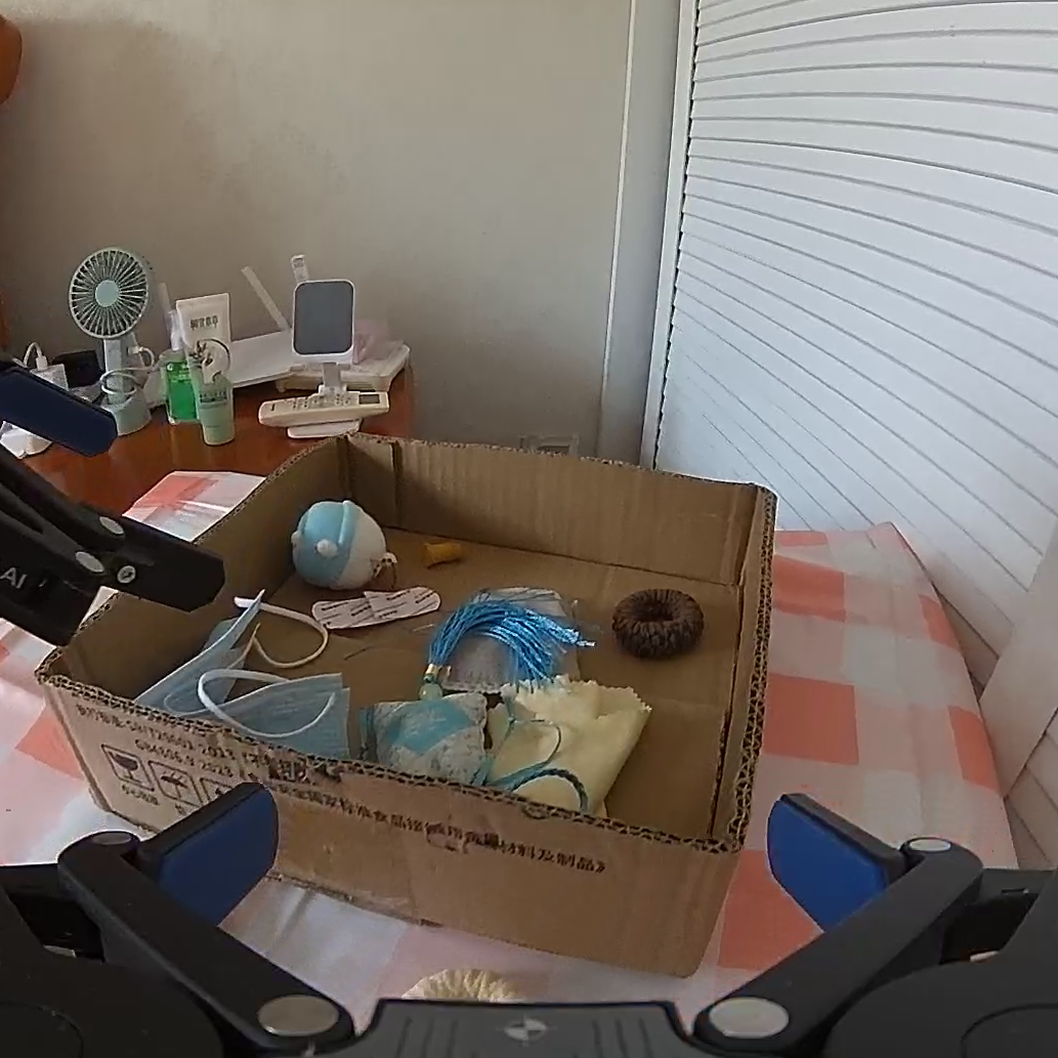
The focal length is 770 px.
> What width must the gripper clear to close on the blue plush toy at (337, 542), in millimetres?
47 mm
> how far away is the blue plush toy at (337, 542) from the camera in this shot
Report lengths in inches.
14.7 in
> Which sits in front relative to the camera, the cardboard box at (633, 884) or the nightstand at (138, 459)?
the cardboard box
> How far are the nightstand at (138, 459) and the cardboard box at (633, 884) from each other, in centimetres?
70.3 cm
